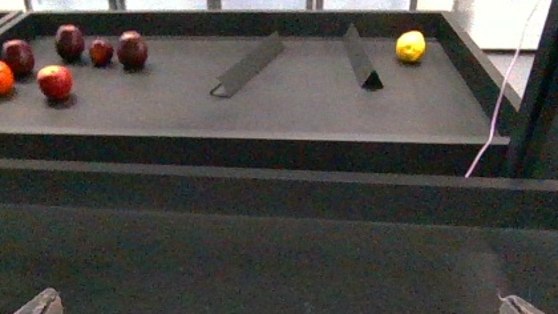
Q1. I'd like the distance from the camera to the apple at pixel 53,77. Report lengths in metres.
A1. I'd say 1.108 metres.

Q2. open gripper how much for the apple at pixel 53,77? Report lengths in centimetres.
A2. 7.1 centimetres or so.

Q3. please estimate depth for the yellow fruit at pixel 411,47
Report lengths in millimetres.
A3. Its depth is about 1253 millimetres.

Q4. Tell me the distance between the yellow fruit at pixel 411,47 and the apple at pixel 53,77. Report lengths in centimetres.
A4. Straight line: 81.8 centimetres.

